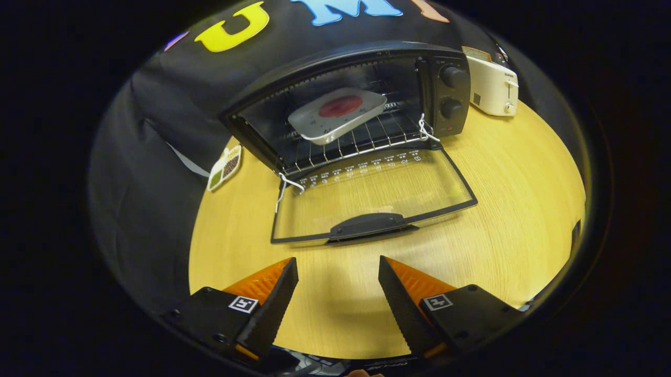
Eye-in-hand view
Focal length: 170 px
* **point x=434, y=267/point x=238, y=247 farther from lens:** point x=238, y=247
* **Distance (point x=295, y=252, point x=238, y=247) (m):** 0.15
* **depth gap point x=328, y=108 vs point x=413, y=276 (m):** 0.17
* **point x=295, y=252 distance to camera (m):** 0.24
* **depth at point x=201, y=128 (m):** 0.57
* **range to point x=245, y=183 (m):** 0.40
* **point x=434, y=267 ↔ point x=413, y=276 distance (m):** 0.09
